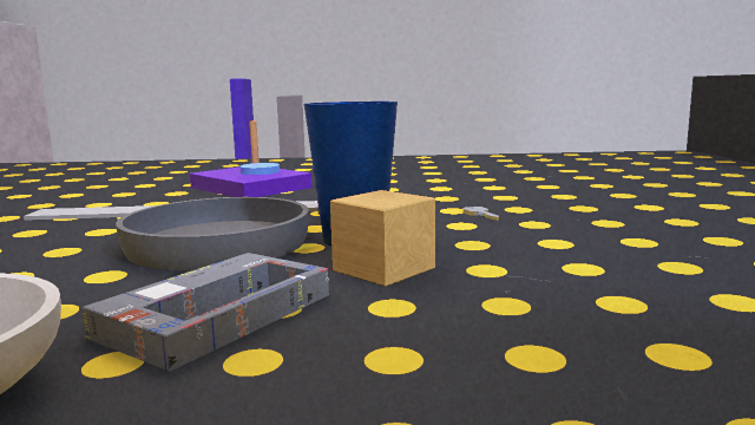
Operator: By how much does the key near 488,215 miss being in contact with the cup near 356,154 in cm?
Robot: 9.9
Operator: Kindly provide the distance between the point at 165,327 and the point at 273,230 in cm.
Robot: 14.5
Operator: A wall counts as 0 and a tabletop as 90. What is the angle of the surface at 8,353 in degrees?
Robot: 6
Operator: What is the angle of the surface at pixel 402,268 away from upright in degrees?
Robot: 0
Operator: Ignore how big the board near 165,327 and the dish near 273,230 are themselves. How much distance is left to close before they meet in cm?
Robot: 2.2
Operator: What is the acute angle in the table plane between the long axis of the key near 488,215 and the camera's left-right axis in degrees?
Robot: 67
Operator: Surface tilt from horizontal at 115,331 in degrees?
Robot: 90
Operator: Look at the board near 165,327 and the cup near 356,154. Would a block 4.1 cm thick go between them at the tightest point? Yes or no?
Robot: yes
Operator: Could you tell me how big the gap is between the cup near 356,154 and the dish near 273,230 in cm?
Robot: 0.8
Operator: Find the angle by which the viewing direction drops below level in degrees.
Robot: 12
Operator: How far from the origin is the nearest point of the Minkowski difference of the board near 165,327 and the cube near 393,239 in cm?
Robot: 3.0
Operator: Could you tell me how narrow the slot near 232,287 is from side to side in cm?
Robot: 3.0
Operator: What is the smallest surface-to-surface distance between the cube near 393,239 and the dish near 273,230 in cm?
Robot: 4.6
